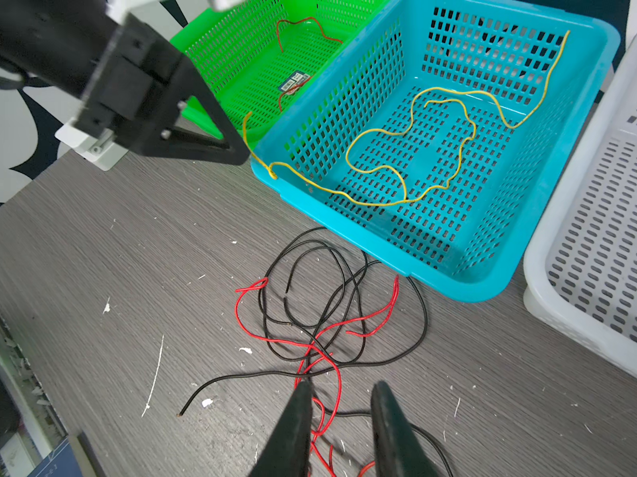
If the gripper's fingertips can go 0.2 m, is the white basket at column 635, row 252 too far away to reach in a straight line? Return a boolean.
True
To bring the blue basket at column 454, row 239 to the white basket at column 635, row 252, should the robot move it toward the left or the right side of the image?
Right.
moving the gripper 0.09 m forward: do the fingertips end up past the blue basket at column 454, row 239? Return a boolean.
False
